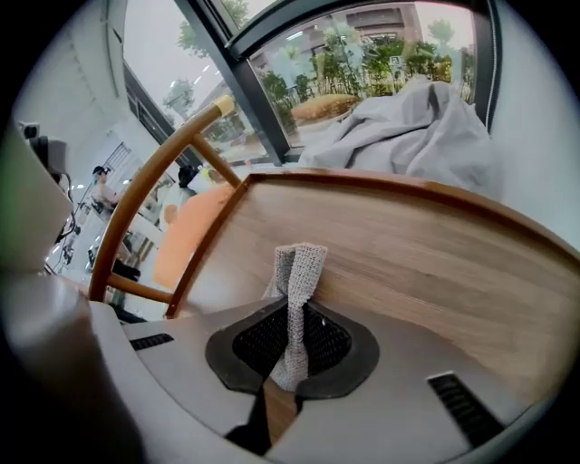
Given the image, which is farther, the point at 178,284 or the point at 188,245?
the point at 188,245

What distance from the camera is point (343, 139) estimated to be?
1.227 feet

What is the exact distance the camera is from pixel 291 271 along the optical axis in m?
0.10

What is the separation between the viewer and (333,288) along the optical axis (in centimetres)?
10.1

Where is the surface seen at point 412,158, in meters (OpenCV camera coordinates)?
(0.246, -0.154, 0.217)

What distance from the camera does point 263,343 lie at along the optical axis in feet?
0.23

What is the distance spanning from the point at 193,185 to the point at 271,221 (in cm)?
202.5

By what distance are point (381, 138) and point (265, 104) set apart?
0.61 m

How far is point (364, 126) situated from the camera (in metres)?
0.35

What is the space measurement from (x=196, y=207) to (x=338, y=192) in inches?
24.64

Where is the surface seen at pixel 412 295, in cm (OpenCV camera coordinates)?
(8.3, 4.6, 7.5)

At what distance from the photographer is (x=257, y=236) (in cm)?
16.1

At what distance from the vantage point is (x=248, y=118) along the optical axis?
56.4 cm

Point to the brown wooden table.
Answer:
(435, 263)

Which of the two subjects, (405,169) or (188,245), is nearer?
(405,169)

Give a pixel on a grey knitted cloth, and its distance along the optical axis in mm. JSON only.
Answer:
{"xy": [301, 265], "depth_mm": 100}

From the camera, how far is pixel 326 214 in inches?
5.37

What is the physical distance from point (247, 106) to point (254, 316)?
2.648 ft

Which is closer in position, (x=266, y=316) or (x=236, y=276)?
(x=266, y=316)
